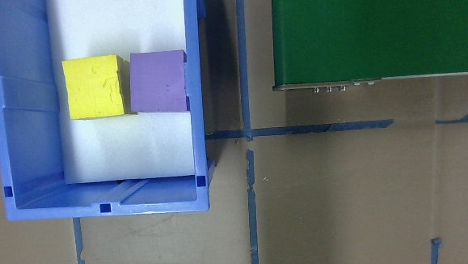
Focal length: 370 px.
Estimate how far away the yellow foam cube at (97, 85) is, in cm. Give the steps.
True size ~ 6.2 cm
Endpoints: (94, 56), (101, 117)
Size in the image = sqrt((101 - 94)**2 + (117 - 56)**2) = 61 px
Depth = focal length * true size / size in the image = 370 * 6.2 / 61 = 37.6 cm
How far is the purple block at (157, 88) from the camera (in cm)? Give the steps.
True size ~ 5.9 cm
Endpoints: (156, 52), (159, 111)
Size in the image = sqrt((159 - 156)**2 + (111 - 52)**2) = 59 px
Depth = focal length * true size / size in the image = 370 * 5.9 / 59 = 37.0 cm
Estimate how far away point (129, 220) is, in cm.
50.7
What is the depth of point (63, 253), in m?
0.520
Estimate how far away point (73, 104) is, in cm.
39.3
